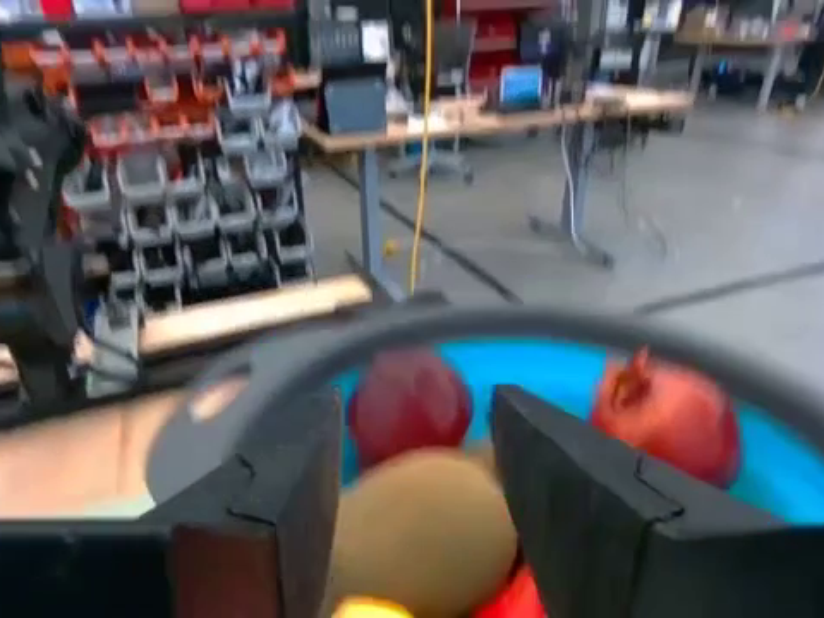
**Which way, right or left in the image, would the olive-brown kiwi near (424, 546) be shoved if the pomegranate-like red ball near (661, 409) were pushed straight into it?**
Left

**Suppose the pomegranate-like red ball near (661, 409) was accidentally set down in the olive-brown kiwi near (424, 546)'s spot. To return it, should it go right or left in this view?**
Right

